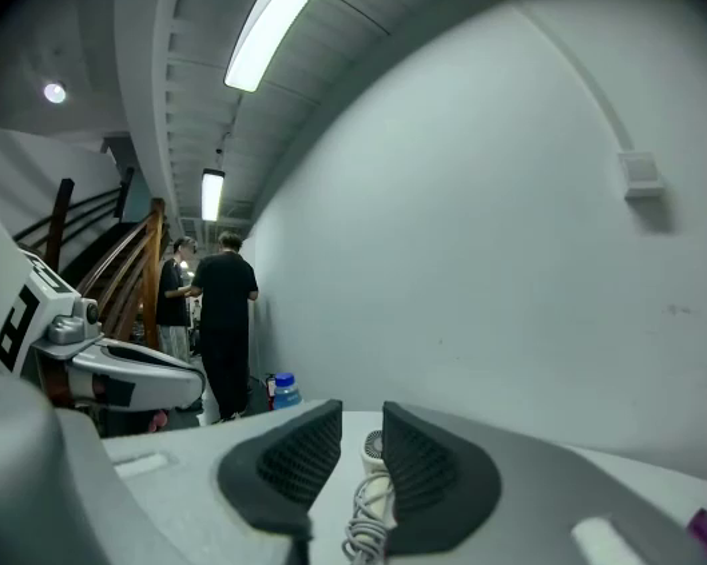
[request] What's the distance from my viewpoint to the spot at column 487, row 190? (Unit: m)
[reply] The spot at column 487, row 190 sits about 0.468 meters away.
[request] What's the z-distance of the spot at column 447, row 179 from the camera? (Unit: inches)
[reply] I'd estimate 22.2 inches.
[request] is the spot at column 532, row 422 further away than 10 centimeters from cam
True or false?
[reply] true
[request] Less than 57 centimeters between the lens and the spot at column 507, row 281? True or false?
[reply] true
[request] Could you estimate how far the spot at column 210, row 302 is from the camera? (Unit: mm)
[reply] That's 1539 millimeters.
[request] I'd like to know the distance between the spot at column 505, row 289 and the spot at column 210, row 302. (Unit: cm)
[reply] Looks like 196.1 centimeters.
